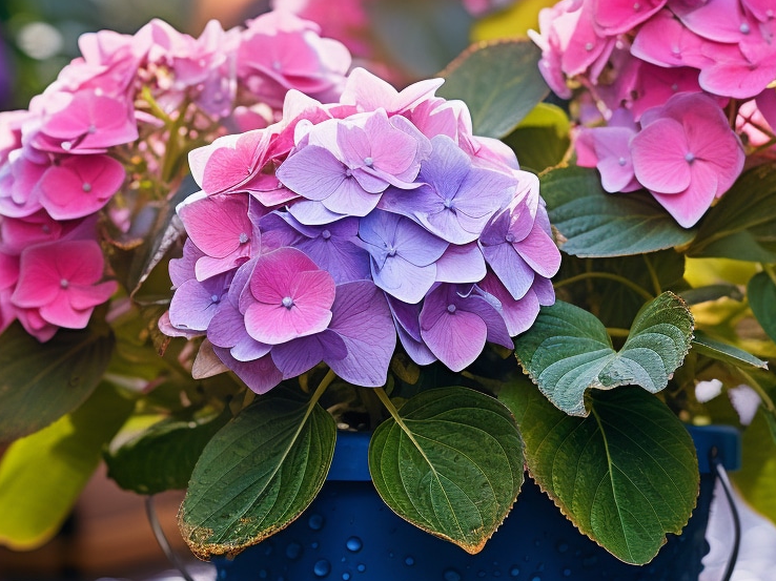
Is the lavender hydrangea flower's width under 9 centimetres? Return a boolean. False
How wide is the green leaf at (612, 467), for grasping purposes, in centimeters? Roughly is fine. 5 centimetres
